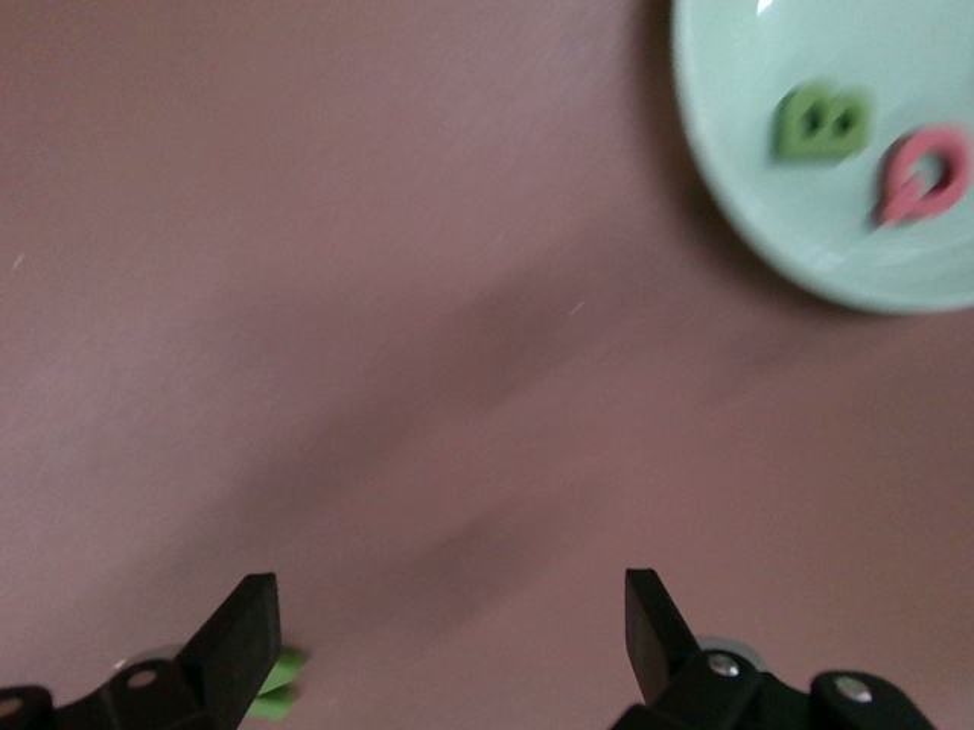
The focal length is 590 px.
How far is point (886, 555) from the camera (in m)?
0.270
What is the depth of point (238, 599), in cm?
13.2
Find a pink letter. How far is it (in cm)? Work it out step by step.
Position in the image: (919, 175)
Edge pixels: (922, 128), (922, 219)
Apparent size = 219 - 128 = 91 px
True size ≈ 3.3 cm
Depth = focal length * true size / apparent size = 590 * 3.3 / 91 = 21.4 cm
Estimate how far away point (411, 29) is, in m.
0.202
